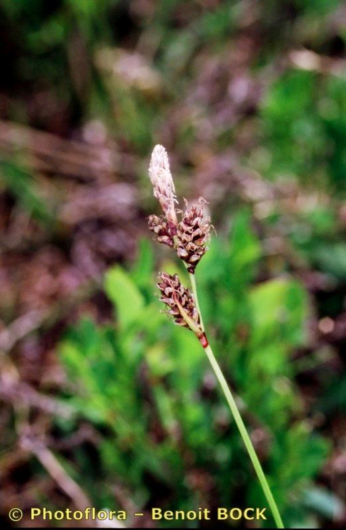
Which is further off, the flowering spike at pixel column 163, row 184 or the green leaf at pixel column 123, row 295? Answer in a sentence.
When the flowering spike at pixel column 163, row 184 and the green leaf at pixel column 123, row 295 are compared by camera distance, the farther is the green leaf.
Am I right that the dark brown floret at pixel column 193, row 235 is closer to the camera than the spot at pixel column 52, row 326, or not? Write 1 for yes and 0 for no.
1
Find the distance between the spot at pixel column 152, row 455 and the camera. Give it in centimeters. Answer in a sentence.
The z-distance from the camera to the spot at pixel column 152, row 455 is 18.0 centimeters.
